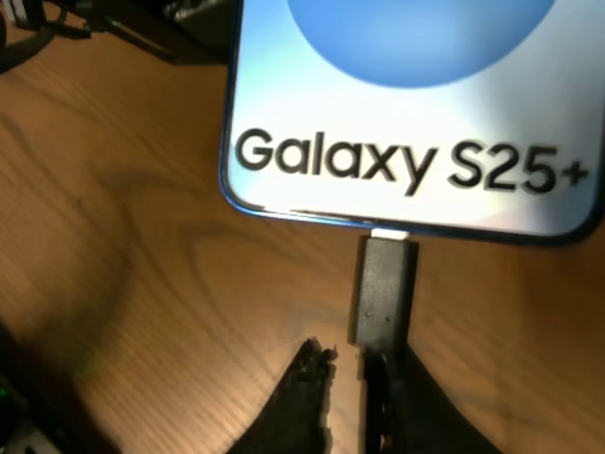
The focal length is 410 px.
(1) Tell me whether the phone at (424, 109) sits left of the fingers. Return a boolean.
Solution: False
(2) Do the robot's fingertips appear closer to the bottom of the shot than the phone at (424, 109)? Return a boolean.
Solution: True
